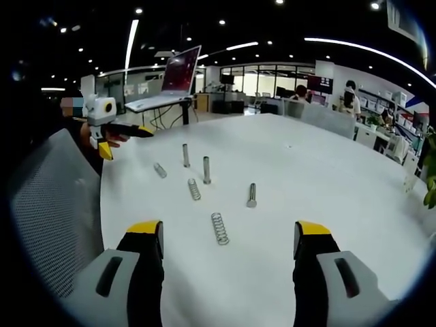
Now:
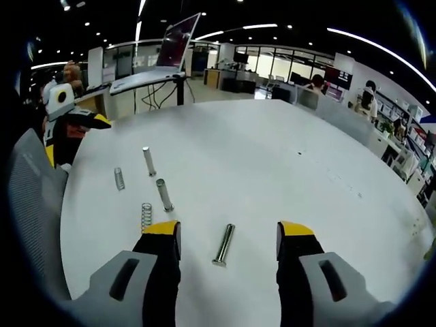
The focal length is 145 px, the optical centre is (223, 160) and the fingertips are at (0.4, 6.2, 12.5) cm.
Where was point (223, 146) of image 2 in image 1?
[234, 148]
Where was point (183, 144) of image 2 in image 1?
[203, 148]
